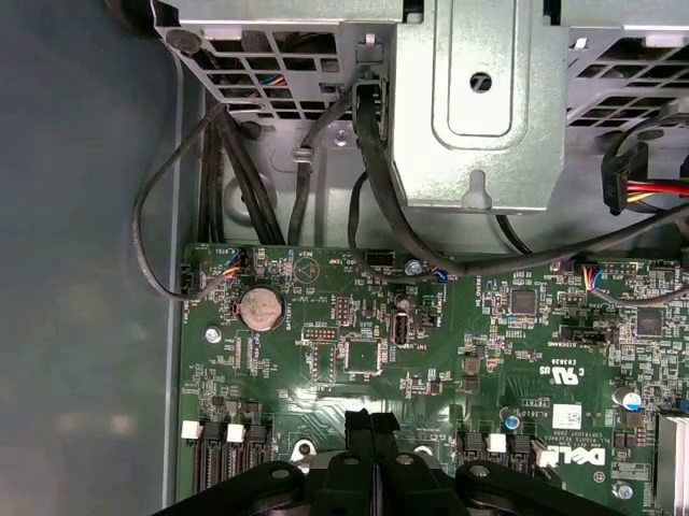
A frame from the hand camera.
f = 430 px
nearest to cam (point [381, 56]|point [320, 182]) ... point [381, 56]
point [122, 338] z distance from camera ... 0.16m
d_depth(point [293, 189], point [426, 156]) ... 0.10m
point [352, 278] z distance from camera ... 0.20m
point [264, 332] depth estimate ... 0.20m
